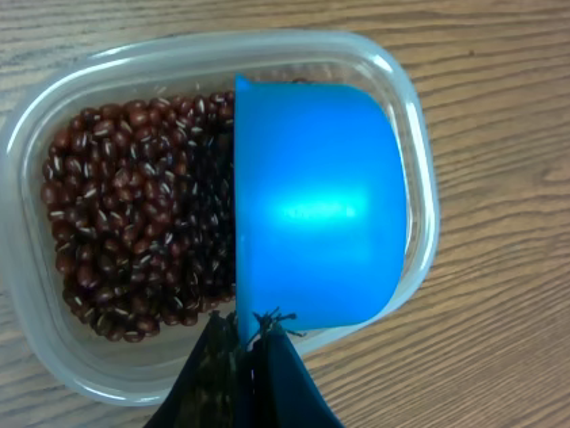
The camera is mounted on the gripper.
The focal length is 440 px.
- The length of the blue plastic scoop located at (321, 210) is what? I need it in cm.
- 6.6 cm.
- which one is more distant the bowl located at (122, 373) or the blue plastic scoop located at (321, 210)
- The bowl.
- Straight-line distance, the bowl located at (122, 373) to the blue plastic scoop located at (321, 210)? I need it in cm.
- 8.9 cm.
